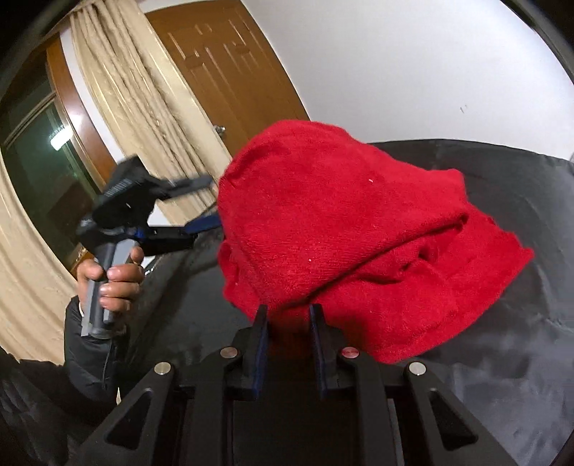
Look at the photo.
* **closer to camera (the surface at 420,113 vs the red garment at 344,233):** red garment at 344,233
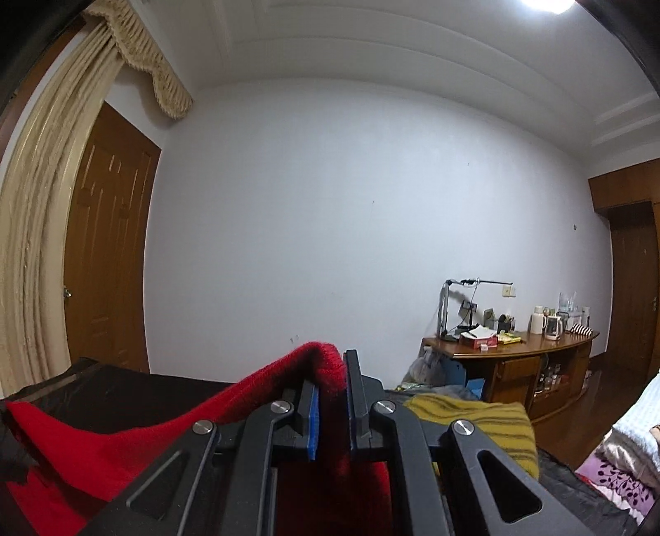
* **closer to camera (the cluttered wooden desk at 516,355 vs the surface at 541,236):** cluttered wooden desk at 516,355
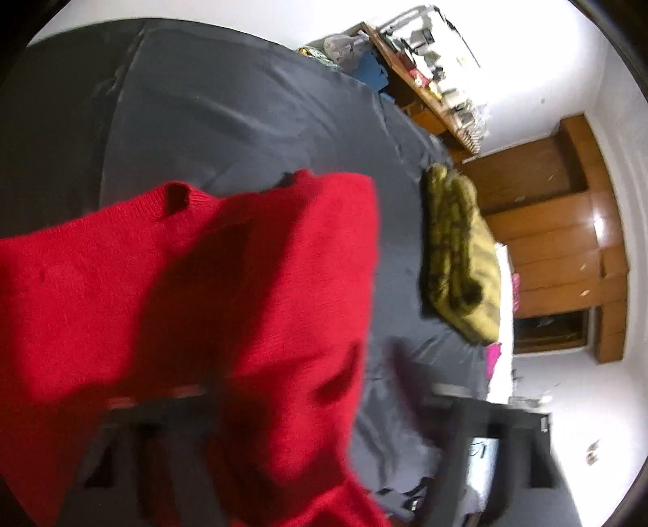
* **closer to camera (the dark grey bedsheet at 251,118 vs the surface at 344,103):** dark grey bedsheet at 251,118
